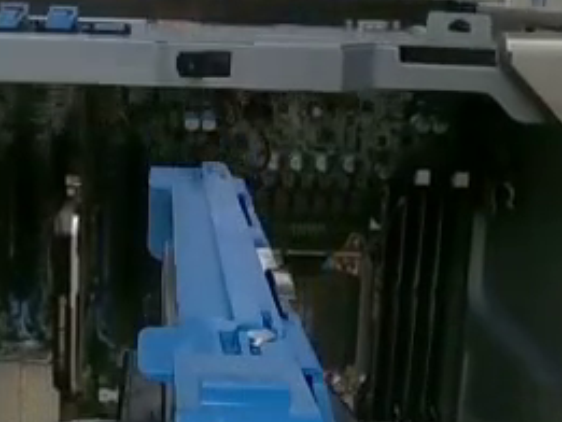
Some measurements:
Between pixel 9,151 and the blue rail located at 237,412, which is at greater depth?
pixel 9,151

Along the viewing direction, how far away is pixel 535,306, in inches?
about 17.0 in

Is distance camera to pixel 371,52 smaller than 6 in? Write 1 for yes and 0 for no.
0

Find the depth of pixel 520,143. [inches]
about 17.3 in

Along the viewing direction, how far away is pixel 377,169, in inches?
about 18.9 in

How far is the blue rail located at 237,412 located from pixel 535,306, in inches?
about 13.3 in

